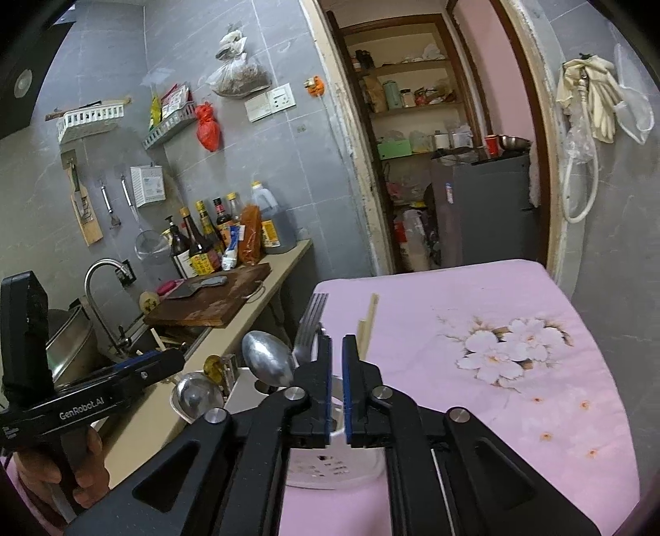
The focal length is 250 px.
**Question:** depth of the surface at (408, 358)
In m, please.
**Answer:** Roughly 0.330 metres.

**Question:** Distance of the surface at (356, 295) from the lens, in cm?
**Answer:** Around 48.7 centimetres.

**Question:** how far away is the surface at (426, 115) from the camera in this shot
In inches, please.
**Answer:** 64.0 inches.

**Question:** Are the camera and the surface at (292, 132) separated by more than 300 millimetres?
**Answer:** yes

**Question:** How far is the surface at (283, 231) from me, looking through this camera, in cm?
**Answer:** Depth: 81.4 centimetres.

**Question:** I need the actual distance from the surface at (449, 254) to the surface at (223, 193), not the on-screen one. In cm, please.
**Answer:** They're about 126.2 centimetres apart.

